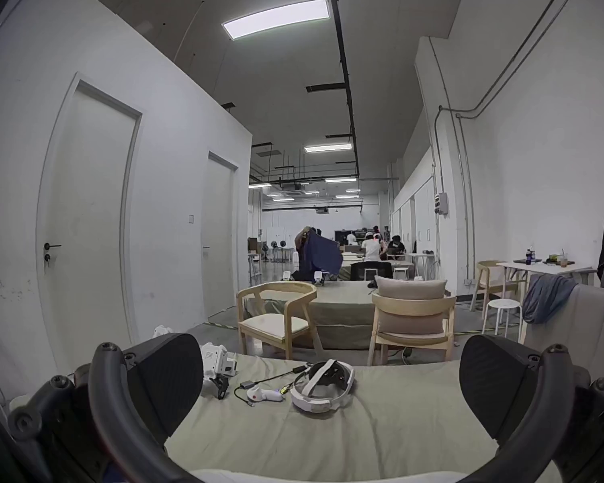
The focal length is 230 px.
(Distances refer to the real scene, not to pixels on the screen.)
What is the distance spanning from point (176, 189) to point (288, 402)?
2.436 metres

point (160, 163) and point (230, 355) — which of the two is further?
point (160, 163)

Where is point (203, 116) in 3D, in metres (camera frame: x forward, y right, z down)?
(2.614, -1.378, -1.641)

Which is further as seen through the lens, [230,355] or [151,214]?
[151,214]

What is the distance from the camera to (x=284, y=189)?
8.362 metres

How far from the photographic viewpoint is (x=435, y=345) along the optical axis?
1.172 meters

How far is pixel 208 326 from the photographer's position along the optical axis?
265.1cm

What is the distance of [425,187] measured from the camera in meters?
4.739

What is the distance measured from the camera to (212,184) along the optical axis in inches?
121.40

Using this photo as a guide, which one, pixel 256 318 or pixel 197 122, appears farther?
pixel 197 122

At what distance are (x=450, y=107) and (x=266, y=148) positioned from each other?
747.8cm

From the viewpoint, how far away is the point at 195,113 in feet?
8.034

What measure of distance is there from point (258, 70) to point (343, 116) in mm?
3454

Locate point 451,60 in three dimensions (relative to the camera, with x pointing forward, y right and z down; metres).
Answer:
(2.917, 2.893, -3.679)

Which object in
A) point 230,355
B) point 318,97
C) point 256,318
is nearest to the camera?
point 230,355

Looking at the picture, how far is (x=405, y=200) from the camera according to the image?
691.3 centimetres

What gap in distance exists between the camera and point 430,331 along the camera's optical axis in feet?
3.918

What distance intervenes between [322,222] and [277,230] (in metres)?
1.716

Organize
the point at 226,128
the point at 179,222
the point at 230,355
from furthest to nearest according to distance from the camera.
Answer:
1. the point at 226,128
2. the point at 179,222
3. the point at 230,355

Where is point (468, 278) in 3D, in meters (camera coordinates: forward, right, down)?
(2.976, 2.639, 0.633)

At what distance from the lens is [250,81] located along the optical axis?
198.31 inches

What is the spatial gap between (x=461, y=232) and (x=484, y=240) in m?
0.412

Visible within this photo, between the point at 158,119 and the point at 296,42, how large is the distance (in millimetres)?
3682
